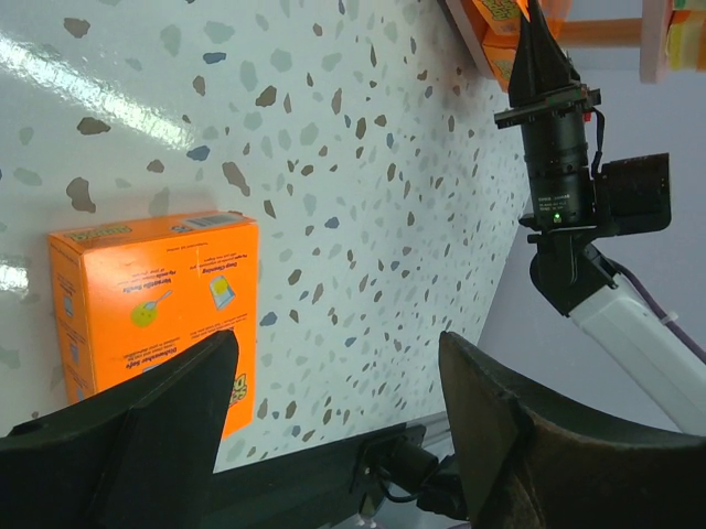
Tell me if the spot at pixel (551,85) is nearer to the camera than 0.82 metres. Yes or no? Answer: Yes
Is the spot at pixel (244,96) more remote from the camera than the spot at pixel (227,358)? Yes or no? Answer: Yes
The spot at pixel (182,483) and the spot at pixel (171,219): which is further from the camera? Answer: The spot at pixel (171,219)
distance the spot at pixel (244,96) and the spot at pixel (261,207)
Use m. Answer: ~0.078 metres
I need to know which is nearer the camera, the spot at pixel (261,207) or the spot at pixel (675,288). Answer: The spot at pixel (261,207)
